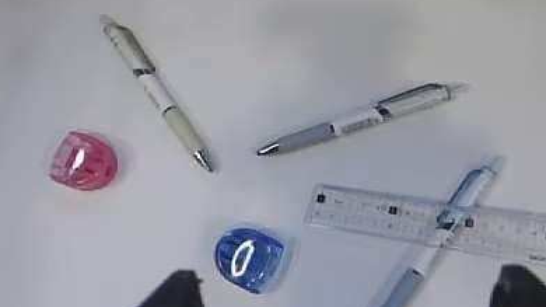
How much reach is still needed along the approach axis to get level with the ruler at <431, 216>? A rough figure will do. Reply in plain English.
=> Roughly 285mm.
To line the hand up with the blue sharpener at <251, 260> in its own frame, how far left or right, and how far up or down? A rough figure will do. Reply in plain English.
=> It's 53mm left and 174mm down in the gripper's frame.
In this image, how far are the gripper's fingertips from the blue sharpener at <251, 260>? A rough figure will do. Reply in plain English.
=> 324mm in a straight line.
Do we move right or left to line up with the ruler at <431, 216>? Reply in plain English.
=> I'd say right.
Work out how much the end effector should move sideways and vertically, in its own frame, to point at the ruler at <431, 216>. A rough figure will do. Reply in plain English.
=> The alignment correction needed for the ruler at <431, 216> in the tool frame is 63mm right and 155mm down.
